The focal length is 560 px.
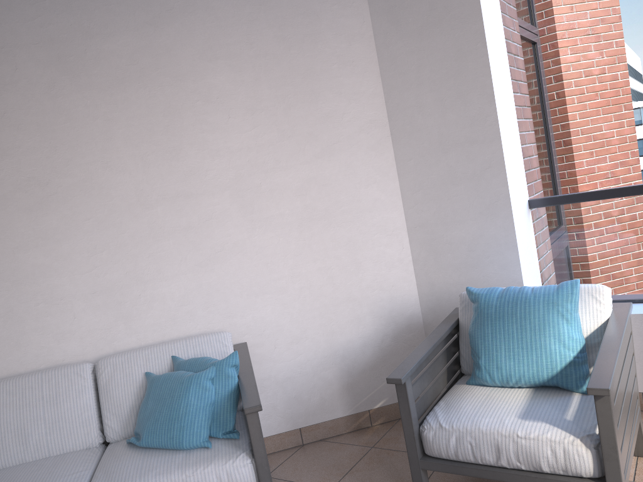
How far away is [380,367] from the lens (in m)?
3.14

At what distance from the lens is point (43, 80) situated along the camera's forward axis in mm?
2719

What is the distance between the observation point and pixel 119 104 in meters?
2.79

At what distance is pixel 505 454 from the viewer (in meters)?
2.02

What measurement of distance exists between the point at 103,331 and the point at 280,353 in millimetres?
918

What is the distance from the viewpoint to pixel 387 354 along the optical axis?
124 inches

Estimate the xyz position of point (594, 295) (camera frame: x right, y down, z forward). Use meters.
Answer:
(1.14, 0.23, 2.33)

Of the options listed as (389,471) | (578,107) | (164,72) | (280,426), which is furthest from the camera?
(578,107)

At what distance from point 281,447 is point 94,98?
207 cm

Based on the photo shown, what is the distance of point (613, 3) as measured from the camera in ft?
16.5

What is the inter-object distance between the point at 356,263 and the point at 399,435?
949 mm

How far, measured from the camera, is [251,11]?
2.89 meters

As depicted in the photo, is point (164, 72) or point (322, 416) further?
point (322, 416)

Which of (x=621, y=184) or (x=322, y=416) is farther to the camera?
(x=621, y=184)

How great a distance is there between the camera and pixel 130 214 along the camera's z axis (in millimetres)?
2834

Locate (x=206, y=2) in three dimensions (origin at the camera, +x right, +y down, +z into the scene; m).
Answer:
(-0.59, -1.22, 2.84)

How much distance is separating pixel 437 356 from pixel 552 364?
1.71 ft

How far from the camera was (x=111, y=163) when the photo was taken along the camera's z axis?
2802 millimetres

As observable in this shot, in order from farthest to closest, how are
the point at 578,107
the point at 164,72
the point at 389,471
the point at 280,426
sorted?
1. the point at 578,107
2. the point at 280,426
3. the point at 164,72
4. the point at 389,471

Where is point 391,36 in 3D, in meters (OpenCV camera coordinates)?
(0.37, -1.09, 2.96)

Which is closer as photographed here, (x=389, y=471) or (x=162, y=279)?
(x=389, y=471)

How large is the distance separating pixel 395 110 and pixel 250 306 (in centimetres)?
132

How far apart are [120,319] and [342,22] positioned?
1947mm
